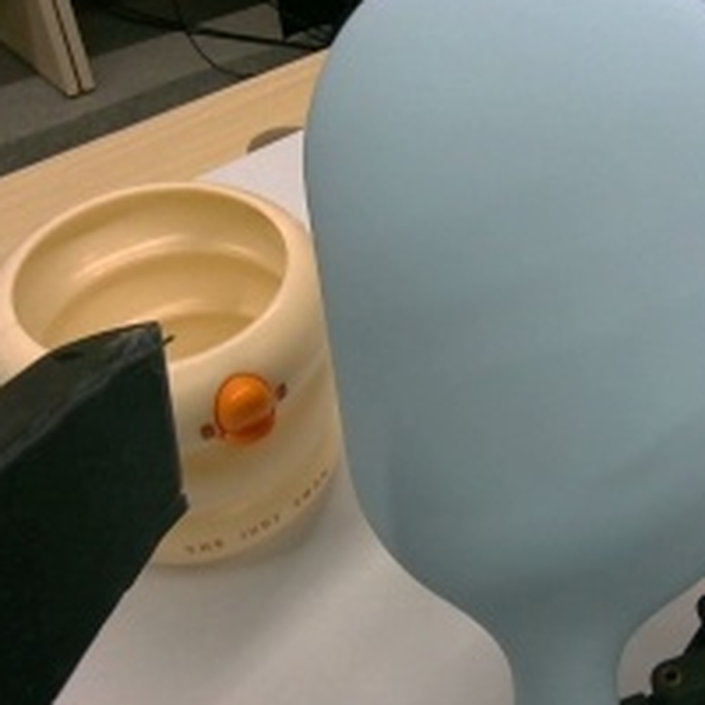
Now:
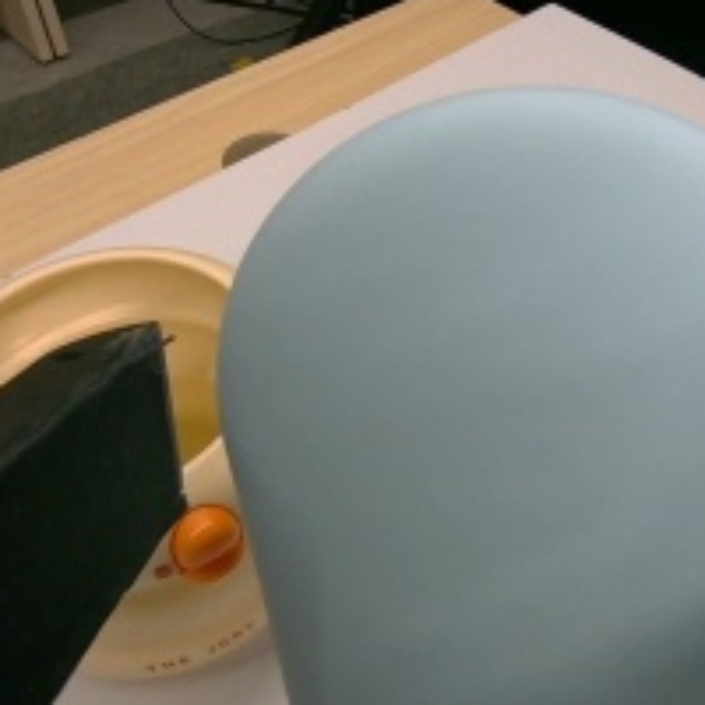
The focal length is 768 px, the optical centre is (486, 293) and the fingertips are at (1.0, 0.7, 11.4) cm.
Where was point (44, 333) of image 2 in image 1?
[101, 259]
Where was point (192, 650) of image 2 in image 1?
[229, 531]
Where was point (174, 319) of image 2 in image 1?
[213, 252]
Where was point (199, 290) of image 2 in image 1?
[238, 223]
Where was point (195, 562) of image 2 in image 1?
[236, 423]
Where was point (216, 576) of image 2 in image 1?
[255, 439]
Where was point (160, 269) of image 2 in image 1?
[204, 202]
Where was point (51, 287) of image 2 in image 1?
[106, 217]
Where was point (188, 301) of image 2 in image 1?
[227, 234]
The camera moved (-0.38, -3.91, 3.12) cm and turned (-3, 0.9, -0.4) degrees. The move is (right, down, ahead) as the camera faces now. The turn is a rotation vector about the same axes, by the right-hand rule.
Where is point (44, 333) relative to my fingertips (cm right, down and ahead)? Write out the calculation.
Same point in image 1: (101, 259)
Lens distortion: small
With the camera's turn undone = (101, 259) rotated by (3, -0.9, 0.4) degrees = (85, 215)
Parallax in y = 215 − 333 = -118 px
Pixels from centre = 215 − 293 = -78 px
Depth = (focal length × move down − pixels from centre × move ahead) ÷ parallax = (768 × (-3.91) − (-78) × 3.12) ÷ (-118) = (-3002.88 − (-243.36)) ÷ (-118) = -2759.52 ÷ (-118) = 23.4 cm
Right of the camera = (x − centre x) × depth ÷ focal length = (44 − 486) × 23.4 ÷ 768 = -13.5 cm
Down from the camera = (y − centre y) × depth ÷ focal length = (333 − 293) × 23.4 ÷ 768 = 1.2 cm
Offset = (right, down, depth) − fingertips = (-13.5, 1.2, 23.4) − (1.0, 0.7, 11.4) = (-14.5, 0.5, 12.0) cm
Between the fingers? no
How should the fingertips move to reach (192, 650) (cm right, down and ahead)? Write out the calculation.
Same point in image 1: (229, 531)
Lens distortion: small
With the camera's turn undone = (229, 531) rotated by (3, -0.9, 0.4) degrees = (218, 487)
Parallax in y = 487 − 650 = -163 px
Pixels from centre = 487 − 293 = 194 px
Depth = (focal length × move down − pixels from centre × move ahead) ÷ parallax = (768 × (-3.91) − 194 × 3.12) ÷ (-163) = (-3002.88 − 605.28) ÷ (-163) = -3608.16 ÷ (-163) = 22.1 cm
Right of the camera ≈ -8.6 cm
Down from the camera ≈ 10.4 cm
Offset = (right, down, depth) − fingertips = (-8.6, 10.4, 22.1) − (1.0, 0.7, 11.4) = (-9.6, 9.7, 10.7) cm
Between the fingers? no
